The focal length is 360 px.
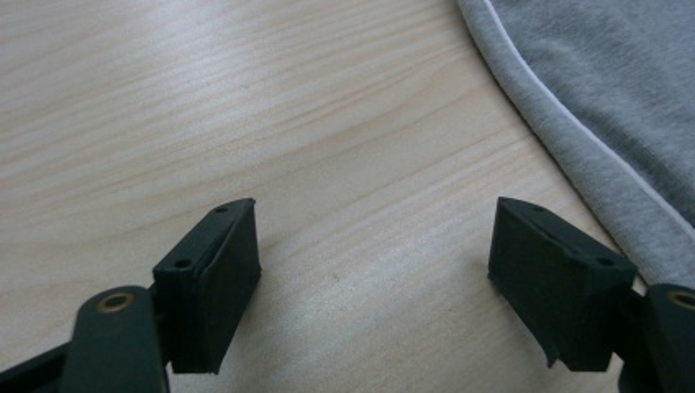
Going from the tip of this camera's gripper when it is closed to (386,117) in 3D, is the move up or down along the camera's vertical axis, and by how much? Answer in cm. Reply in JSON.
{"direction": "up", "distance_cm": 3.9}

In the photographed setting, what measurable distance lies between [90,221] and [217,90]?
6.8 cm

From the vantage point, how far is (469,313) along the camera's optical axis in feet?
0.343

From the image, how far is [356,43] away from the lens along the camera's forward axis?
6.40 inches

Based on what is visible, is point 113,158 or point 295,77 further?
point 295,77

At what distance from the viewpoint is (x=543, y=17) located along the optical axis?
0.173m

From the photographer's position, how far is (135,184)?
12.5cm

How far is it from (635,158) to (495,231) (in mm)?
84

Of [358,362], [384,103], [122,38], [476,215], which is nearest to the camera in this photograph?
[358,362]

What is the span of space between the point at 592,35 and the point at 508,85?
2.30 inches

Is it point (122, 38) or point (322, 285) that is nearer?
point (322, 285)

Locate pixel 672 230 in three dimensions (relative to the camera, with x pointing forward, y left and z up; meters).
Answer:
(0.118, -0.108, -0.011)

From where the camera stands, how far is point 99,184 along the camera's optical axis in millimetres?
125

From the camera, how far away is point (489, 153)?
133 mm

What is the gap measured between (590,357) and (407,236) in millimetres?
59

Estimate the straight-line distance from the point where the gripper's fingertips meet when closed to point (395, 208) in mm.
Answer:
11

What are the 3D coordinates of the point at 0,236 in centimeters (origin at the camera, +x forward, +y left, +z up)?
(11.5, 11.3, -1.3)

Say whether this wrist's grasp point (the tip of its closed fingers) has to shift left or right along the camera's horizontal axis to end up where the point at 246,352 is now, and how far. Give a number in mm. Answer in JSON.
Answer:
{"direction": "left", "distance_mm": 38}

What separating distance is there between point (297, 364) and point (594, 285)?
74 mm

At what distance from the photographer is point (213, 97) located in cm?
14.6

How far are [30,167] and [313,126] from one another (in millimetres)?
105

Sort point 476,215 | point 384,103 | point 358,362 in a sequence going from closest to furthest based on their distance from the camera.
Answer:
point 358,362 < point 476,215 < point 384,103

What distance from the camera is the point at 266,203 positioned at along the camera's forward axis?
121 millimetres

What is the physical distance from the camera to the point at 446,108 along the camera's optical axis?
144mm

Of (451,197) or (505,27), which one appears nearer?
(451,197)

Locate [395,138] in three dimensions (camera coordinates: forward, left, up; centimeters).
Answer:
(13.6, -1.8, 2.2)

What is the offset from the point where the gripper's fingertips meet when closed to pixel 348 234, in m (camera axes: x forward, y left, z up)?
(0.003, 0.009, -0.005)
